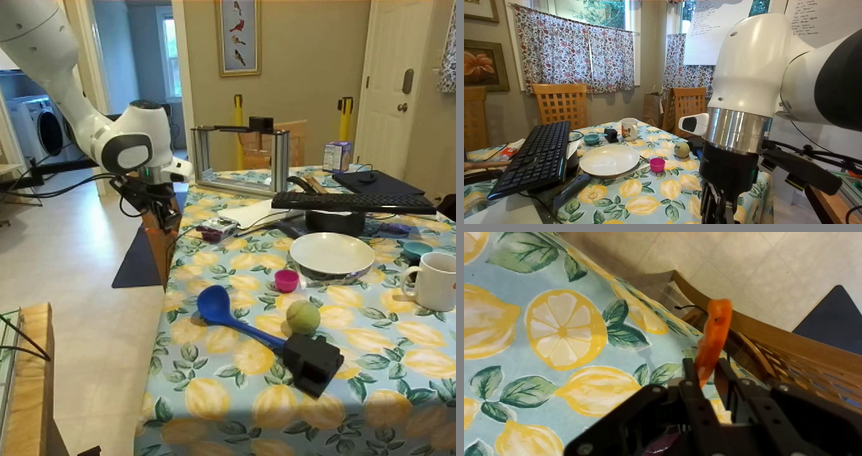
Input: What's the range from the camera to the lemon-print tablecloth at column 585, row 338? (in centimetres) Digits only.
Output: 22.9
Input: Next: the slim orange strip at column 717, row 322 or the wooden chair at column 762, row 328, which is closer to the camera?
Output: slim orange strip
Input: Taking the point at column 590, row 253 as the reference, how far behind it is the point at column 750, row 272 in depth? (in centimetres) Digits only.
Output: 18.4
Input: Between the point at column 468, row 413 and the point at column 725, row 383, which is further from where the shot was taken?
Output: point at column 468, row 413
Input: Taking the point at column 510, row 266 as the closer one, how much farther is the point at column 562, row 442? (in centimetres) Digits only.
Output: 9.4
Input: Does the point at column 513, row 253 sit beyond the 36 centimetres mark from the camera?
Output: no
